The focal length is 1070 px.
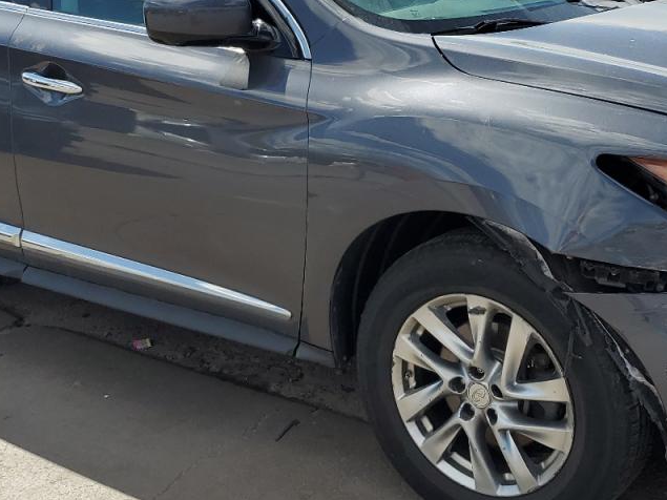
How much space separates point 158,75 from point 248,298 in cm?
71

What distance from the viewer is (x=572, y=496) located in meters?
2.60

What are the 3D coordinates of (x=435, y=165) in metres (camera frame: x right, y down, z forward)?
(0.25, -0.21, 2.60)

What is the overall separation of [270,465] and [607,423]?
3.82ft

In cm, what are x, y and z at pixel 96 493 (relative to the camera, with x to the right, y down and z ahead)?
(-69, 70, 318)

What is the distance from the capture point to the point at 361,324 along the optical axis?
2.89 m

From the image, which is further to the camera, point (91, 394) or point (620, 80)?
point (91, 394)

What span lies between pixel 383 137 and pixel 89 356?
6.18 ft

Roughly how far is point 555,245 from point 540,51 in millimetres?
561

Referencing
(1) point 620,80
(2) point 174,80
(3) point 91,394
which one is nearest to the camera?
(1) point 620,80

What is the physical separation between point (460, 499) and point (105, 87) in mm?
1609

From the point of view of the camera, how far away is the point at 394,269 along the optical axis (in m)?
2.78

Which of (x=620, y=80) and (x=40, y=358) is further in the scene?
(x=40, y=358)

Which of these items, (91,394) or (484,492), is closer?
(484,492)

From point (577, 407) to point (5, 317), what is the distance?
281cm

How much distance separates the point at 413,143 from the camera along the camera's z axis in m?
2.65

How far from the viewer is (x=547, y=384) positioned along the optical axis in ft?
8.47

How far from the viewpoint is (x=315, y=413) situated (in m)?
3.58

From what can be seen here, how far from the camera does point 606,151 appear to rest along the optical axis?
2.39 meters

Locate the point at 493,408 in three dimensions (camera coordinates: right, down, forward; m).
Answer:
(0.40, 0.40, 2.70)

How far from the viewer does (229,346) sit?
4.14 meters

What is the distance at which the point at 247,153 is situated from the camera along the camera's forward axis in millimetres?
2968

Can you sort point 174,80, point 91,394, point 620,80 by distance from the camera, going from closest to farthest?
point 620,80 → point 174,80 → point 91,394
